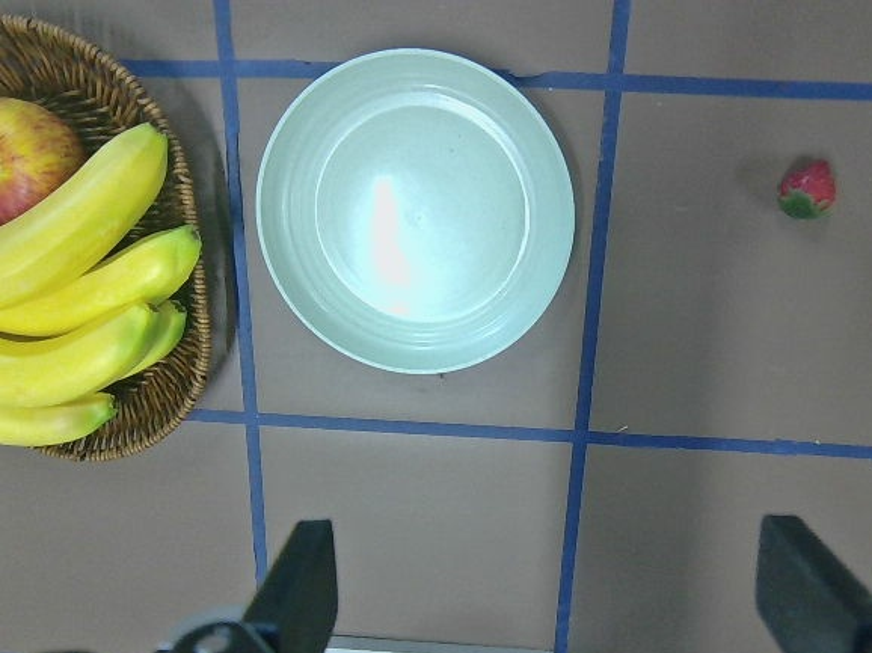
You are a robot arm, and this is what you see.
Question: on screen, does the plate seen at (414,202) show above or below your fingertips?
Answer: above

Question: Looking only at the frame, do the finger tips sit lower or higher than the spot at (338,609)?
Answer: higher

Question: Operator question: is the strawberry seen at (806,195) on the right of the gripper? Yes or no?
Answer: yes

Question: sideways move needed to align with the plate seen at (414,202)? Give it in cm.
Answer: left 7.0

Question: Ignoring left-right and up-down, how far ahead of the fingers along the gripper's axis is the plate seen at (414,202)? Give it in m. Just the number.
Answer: 0.310

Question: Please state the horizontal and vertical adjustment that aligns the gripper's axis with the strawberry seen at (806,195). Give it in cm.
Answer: right 16.6 / up 8.1

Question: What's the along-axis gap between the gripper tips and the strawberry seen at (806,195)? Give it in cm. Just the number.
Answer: 28.2

